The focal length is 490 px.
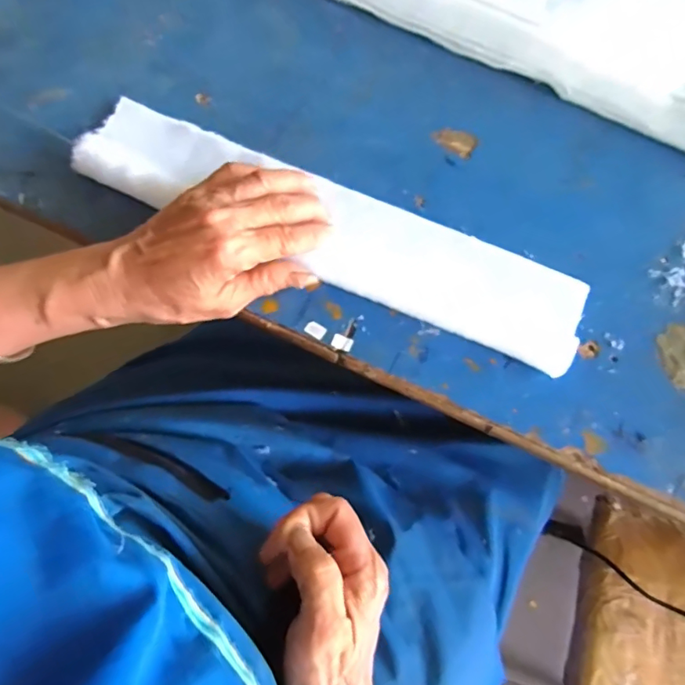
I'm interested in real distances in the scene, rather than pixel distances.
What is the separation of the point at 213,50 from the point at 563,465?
14.92 inches

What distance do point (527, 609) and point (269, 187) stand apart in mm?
917

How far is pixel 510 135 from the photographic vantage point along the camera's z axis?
0.346m

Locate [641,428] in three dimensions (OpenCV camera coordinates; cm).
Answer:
(17.9, 5.1, 29.5)

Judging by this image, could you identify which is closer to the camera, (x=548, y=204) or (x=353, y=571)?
(x=353, y=571)

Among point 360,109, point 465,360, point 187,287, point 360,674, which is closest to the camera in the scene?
point 360,674

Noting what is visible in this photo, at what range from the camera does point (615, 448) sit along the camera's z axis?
29.4 centimetres

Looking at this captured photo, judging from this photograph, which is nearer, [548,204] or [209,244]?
[209,244]

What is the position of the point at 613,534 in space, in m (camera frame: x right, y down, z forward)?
(0.273, 0.194, 0.498)

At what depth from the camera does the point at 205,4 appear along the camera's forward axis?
0.380 metres

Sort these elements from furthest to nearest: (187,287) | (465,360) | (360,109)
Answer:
(360,109) > (465,360) > (187,287)

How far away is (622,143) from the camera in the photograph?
13.49 inches

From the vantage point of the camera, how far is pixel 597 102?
0.342 metres

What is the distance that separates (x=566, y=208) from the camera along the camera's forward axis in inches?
13.19

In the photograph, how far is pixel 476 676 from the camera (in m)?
0.341

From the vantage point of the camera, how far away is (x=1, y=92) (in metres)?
0.358

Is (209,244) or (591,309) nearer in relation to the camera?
(209,244)

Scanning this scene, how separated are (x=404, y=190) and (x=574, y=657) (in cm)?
45.5

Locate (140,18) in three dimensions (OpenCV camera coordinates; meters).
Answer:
(-0.155, -0.249, 0.380)

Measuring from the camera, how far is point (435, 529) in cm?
36.9

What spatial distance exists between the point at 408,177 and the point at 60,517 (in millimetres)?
284

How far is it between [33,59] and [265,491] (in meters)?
0.363

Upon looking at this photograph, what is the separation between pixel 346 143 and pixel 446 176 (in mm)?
75
